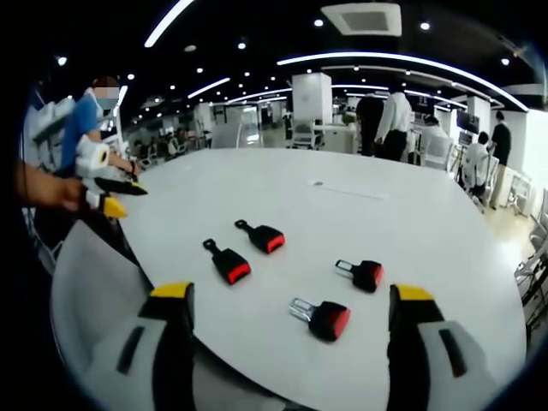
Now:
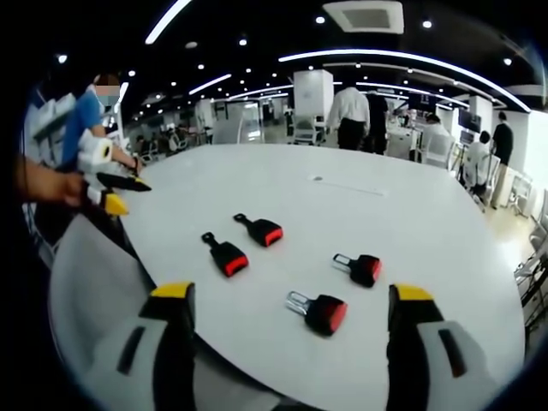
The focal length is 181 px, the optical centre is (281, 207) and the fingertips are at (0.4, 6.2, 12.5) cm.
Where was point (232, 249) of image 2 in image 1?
[234, 256]
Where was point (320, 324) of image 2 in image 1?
[324, 331]
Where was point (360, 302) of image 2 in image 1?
[362, 308]
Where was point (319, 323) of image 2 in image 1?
[322, 329]
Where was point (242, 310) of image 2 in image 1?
[245, 317]
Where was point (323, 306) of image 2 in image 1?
[326, 312]
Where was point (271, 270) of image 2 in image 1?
[274, 277]
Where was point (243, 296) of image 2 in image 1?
[246, 303]
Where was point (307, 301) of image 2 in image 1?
[311, 308]
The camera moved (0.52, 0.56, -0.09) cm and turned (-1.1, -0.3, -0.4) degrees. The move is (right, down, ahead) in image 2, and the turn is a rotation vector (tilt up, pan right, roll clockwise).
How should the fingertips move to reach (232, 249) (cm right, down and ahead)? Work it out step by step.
Match in image 1: (234, 256)
Lens distortion: small
With the camera's turn undone = (234, 256) rotated by (1.1, 0.3, 0.4) degrees = (235, 252)
Shift in x = 235 − 232 = 3 px, too small to triangulate
Depth by eye ≈ 32.4 cm
Right of the camera ≈ -9.2 cm
Down from the camera ≈ 7.8 cm
From the fingertips = (right, down, depth) − fingertips = (-9.2, 7.8, 32.4) − (0.4, 6.2, 12.5) = (-9.6, 1.6, 19.9) cm
Between the fingers? no
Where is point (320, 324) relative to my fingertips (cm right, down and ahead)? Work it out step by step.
Match in image 1: (324, 331)
Lens distortion: too large to triangulate
Depth by eye ≈ 19.5 cm
Right of the camera ≈ 5.0 cm
Down from the camera ≈ 15.2 cm
From the fingertips = (right, down, depth) − fingertips = (5.0, 15.2, 19.5) − (0.4, 6.2, 12.5) = (4.6, 9.0, 7.0) cm
Between the fingers? no
